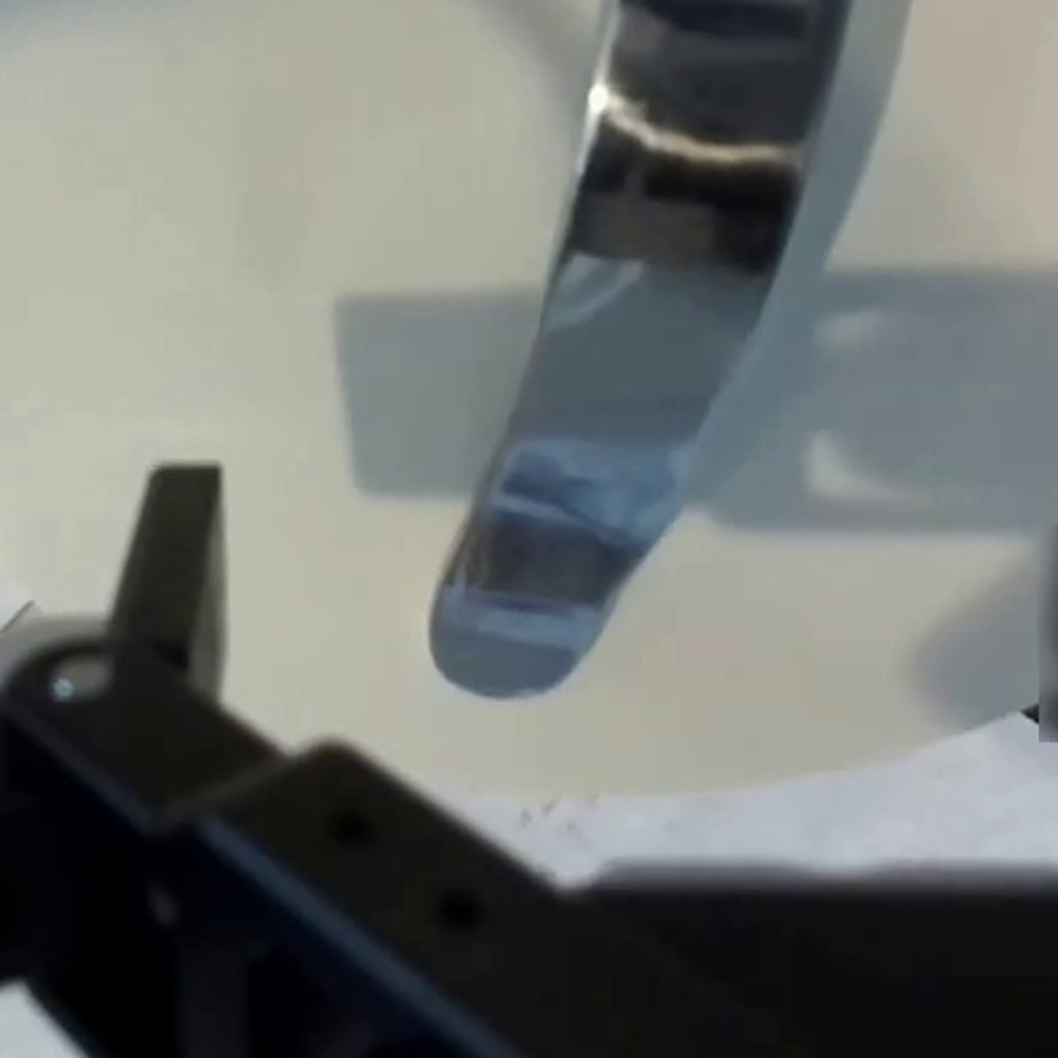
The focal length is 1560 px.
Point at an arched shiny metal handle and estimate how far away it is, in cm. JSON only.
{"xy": [700, 111], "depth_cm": 14.3}
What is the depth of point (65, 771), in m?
0.106
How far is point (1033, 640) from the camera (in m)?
0.199
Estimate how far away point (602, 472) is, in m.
0.169
